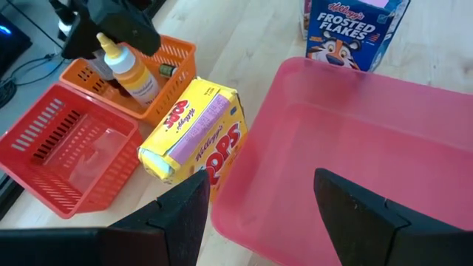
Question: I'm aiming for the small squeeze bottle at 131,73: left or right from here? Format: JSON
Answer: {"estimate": "left"}

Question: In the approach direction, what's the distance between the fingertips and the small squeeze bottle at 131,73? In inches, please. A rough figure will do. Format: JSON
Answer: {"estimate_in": 6}

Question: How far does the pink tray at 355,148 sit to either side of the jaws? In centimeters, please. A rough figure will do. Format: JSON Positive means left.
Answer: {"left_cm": -12}

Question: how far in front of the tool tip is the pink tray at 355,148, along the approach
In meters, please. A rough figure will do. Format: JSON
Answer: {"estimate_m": 0.14}

